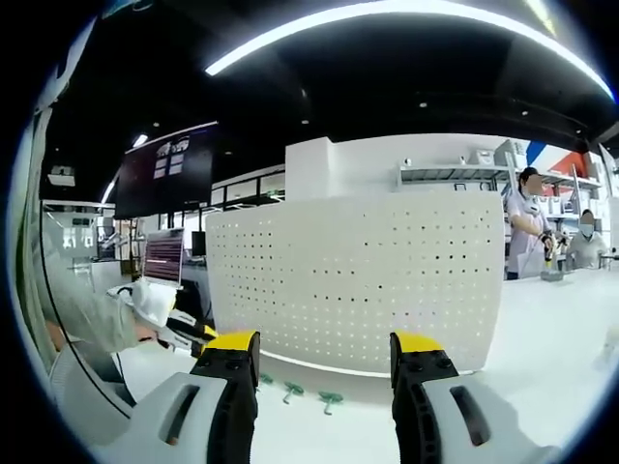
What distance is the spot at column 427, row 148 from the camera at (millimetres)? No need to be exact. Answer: Roughly 2445 millimetres.
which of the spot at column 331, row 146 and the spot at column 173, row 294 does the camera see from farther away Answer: The spot at column 331, row 146.
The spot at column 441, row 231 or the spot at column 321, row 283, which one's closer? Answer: The spot at column 441, row 231.
